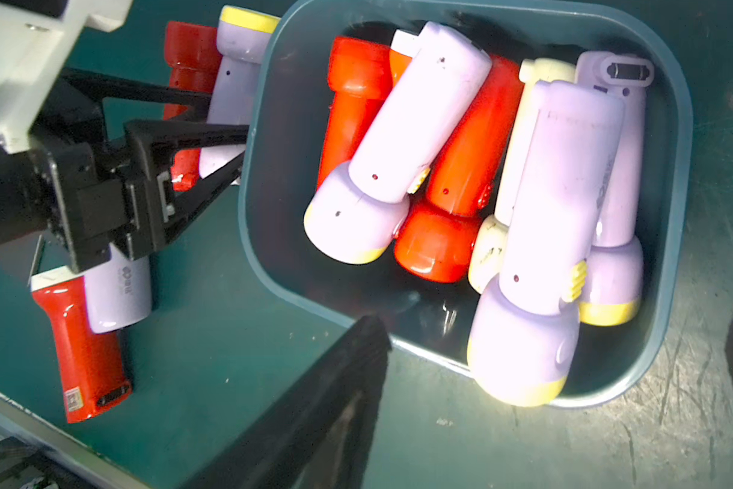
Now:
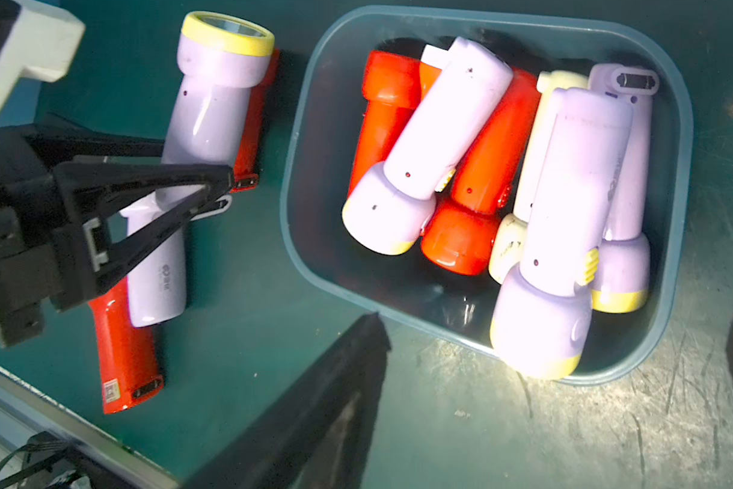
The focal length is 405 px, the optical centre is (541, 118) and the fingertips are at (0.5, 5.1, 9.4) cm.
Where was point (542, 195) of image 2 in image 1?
[523, 200]
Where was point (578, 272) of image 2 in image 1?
[563, 288]
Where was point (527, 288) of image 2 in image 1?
[506, 306]
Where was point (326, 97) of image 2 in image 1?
[287, 87]
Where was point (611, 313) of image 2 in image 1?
[601, 325]
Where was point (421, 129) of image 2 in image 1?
[388, 126]
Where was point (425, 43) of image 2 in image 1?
[396, 28]
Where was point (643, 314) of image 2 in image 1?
[636, 325]
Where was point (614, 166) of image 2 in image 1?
[603, 170]
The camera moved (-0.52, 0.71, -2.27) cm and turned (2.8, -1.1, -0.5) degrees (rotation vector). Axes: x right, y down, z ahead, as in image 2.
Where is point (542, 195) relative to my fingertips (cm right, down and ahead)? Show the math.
Match in image 1: (523, 200)
Lens distortion: small
Without the rotation = (523, 200) rotated by (-2.8, 1.1, 0.5) degrees = (530, 221)
Parallax in y = 221 − 195 = 26 px
Pixels from centre = 221 − 118 = 103 px
Depth = (focal length × move down − pixels from centre × move ahead) / parallax = (405 × 0.71 − 103 × (-2.27)) / 26 = (287.55 − (-233.81)) / 26 = 521.36 / 26 = 20.1 cm
Right of the camera ≈ 0.1 cm
Down from the camera ≈ 3.5 cm
From the fingertips = (right, down, depth) − fingertips = (0.1, 3.5, 20.1) − (0.5, 5.1, 9.4) = (-0.4, -1.6, 10.7) cm
If I closed now, would that point be between the fingertips? no
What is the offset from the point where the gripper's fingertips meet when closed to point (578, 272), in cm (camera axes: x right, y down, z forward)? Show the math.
Match in image 1: (563, 288)
Lens distortion: small
Without the rotation = (563, 288) rotated by (-2.8, 1.1, 0.5) degrees = (570, 312)
Parallax in y = 312 − 272 = 40 px
Pixels from centre = 312 − 118 = 194 px
Depth = (focal length × move down − pixels from centre × move ahead) / parallax = (405 × 0.71 − 194 × (-2.27)) / 40 = (287.55 − (-440.38)) / 40 = 727.93 / 40 = 18.2 cm
Right of the camera ≈ 1.7 cm
Down from the camera ≈ 6.4 cm
From the fingertips = (right, down, depth) − fingertips = (1.7, 6.4, 18.2) − (0.5, 5.1, 9.4) = (1.2, 1.3, 8.8) cm
If I closed now, would that point be between the fingertips? no
